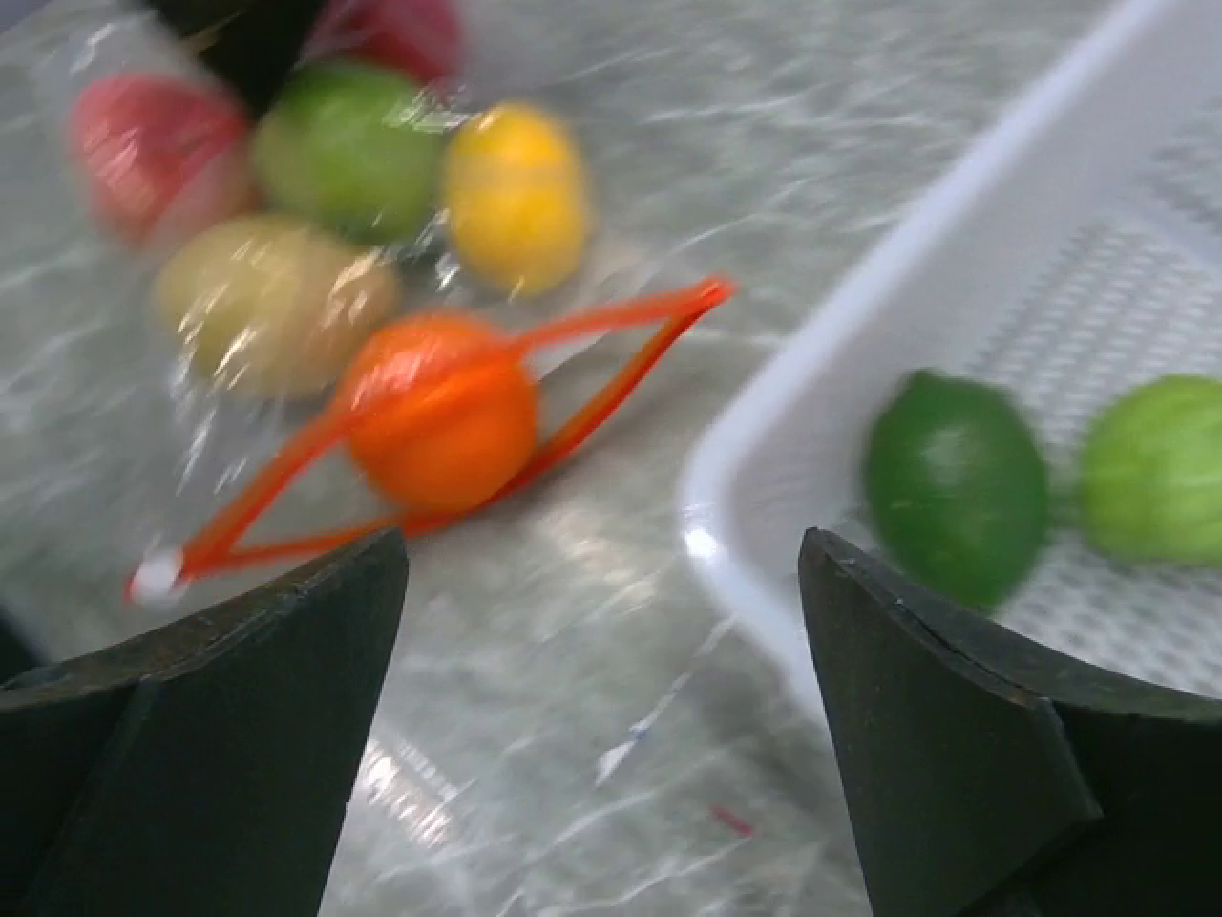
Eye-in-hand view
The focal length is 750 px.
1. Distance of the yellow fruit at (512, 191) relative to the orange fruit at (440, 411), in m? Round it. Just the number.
0.11
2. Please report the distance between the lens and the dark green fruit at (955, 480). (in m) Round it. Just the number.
0.26
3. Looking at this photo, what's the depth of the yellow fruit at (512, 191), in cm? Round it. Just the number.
31
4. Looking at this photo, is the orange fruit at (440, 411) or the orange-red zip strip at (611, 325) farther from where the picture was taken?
orange-red zip strip
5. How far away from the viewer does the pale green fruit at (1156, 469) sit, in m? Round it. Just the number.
0.26
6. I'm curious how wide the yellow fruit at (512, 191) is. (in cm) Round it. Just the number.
6
